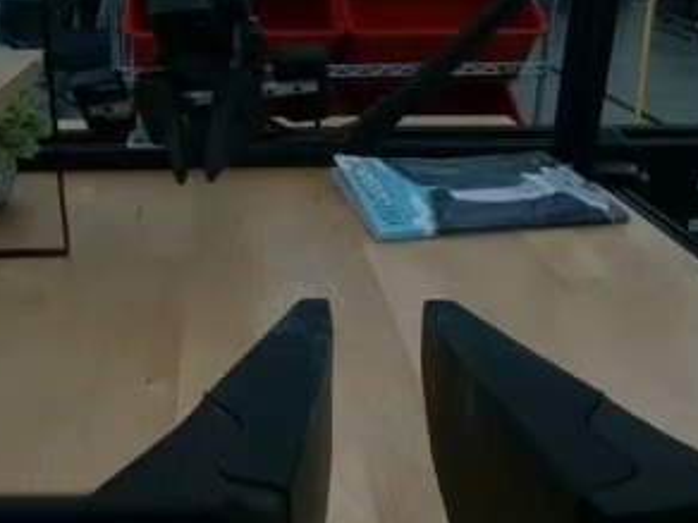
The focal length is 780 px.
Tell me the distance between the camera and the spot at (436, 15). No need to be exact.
The spot at (436, 15) is at a depth of 230 cm.
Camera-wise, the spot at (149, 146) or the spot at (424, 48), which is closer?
Between the spot at (149, 146) and the spot at (424, 48), the lens is nearest to the spot at (149, 146).
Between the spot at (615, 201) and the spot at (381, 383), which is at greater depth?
Of the spot at (615, 201) and the spot at (381, 383), the more distant from the viewpoint is the spot at (615, 201).
